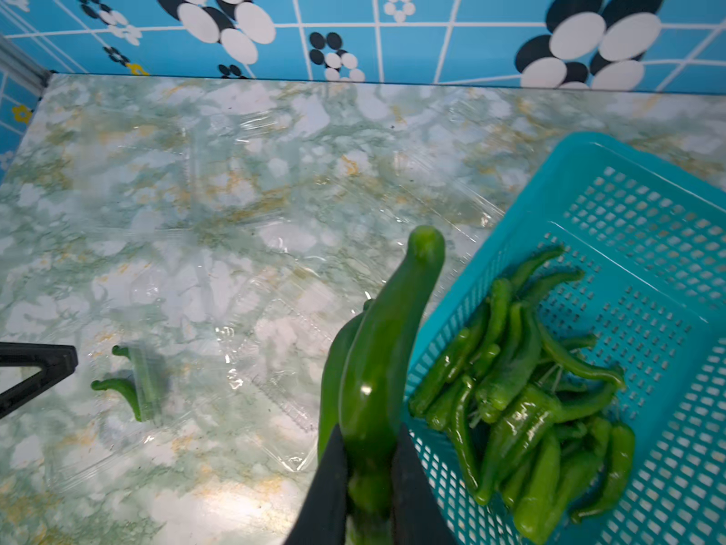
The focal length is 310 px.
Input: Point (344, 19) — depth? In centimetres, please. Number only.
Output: 39.8
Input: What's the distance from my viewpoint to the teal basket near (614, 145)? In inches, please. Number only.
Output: 11.0
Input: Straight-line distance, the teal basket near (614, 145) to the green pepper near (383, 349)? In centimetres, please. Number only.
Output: 32.3
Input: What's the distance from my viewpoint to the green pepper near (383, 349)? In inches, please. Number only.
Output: 3.1
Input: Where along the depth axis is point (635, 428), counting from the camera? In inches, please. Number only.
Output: 12.4
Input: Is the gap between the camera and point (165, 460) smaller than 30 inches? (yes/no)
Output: yes
